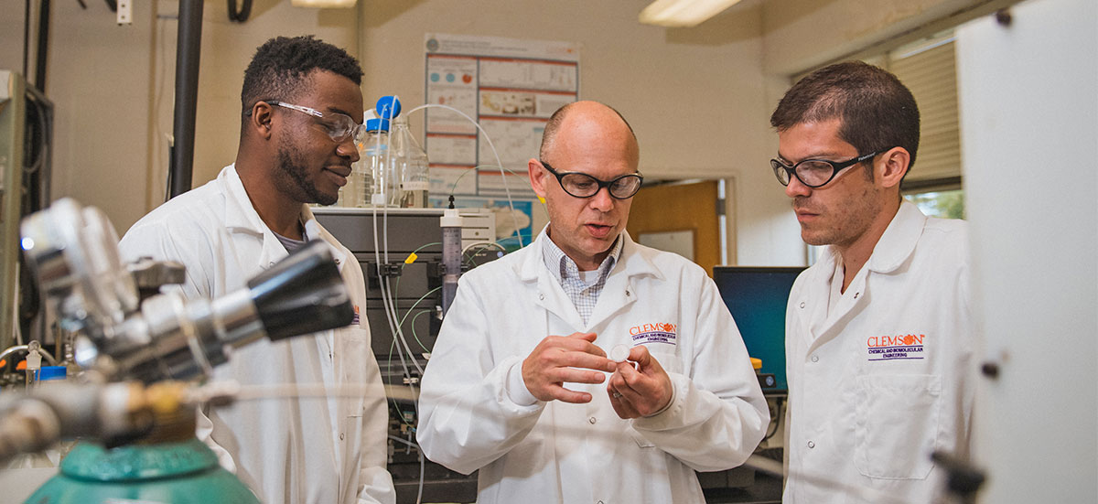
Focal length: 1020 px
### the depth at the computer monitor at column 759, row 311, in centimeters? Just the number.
218.4

